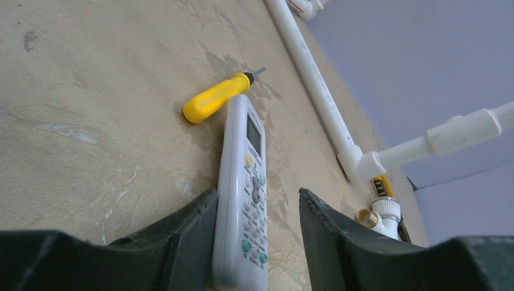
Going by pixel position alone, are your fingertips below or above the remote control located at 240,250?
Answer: The fingertips appear above the remote control located at 240,250 in the 2D image.
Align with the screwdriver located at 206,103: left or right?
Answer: Left for the screwdriver located at 206,103.
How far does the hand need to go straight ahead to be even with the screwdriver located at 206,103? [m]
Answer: The screwdriver located at 206,103 is 0.066 m ahead.
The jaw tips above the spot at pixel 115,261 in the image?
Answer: Yes.
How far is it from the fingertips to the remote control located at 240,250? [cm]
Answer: Looks like 3.1 cm.
